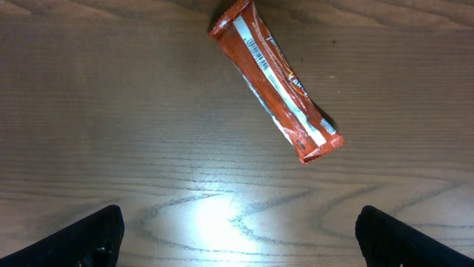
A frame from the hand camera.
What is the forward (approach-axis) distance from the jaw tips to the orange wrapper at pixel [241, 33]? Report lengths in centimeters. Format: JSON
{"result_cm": 18}
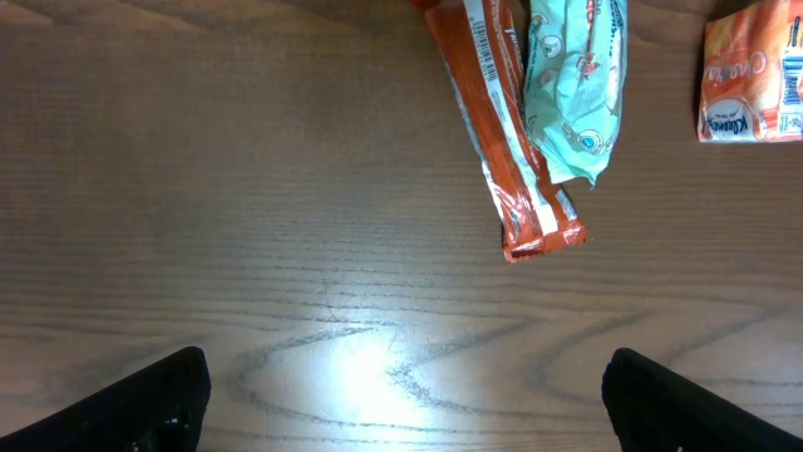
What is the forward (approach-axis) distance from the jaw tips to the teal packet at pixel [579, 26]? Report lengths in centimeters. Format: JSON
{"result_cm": 16}
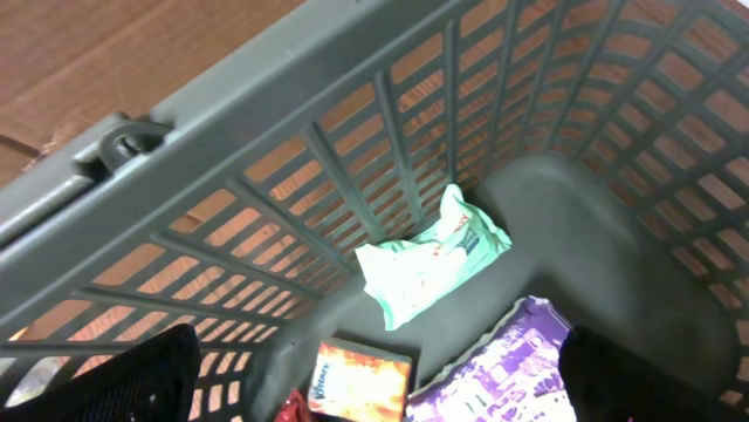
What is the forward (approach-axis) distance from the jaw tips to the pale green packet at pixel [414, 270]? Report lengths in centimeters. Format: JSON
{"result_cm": 17}
